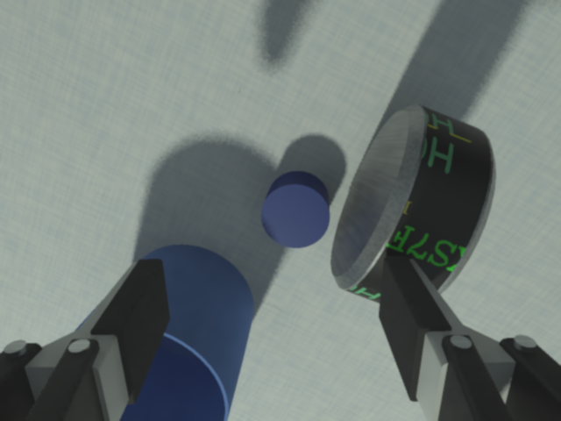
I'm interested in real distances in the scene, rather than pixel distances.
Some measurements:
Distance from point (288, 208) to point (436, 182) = 0.08 meters
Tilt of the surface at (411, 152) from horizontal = 60°
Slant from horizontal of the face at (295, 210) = 0°
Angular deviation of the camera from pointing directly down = 23°
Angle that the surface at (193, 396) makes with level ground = 89°
